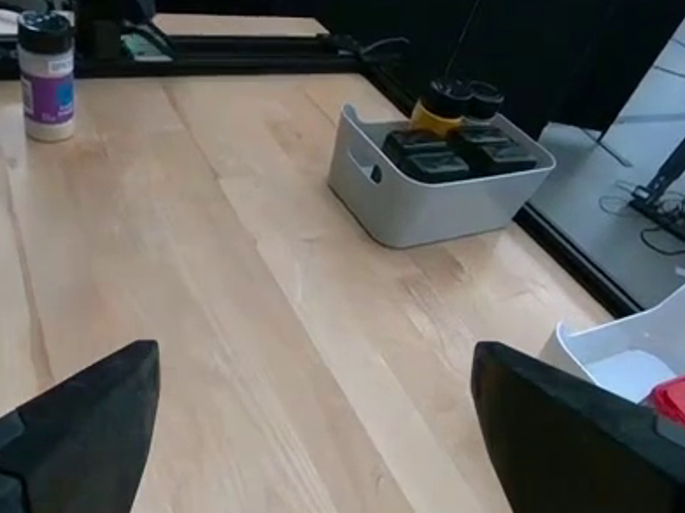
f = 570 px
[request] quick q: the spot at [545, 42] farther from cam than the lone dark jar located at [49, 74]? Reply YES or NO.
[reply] YES.
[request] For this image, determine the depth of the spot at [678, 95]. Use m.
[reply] Approximately 3.849 m.
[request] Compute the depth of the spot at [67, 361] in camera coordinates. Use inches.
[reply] Approximately 14.2 in.
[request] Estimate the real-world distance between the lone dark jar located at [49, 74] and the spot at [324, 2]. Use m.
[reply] Approximately 1.102 m.
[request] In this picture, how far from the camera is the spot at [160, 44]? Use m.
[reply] Approximately 0.683 m.
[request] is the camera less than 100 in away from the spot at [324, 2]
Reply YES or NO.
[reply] YES.
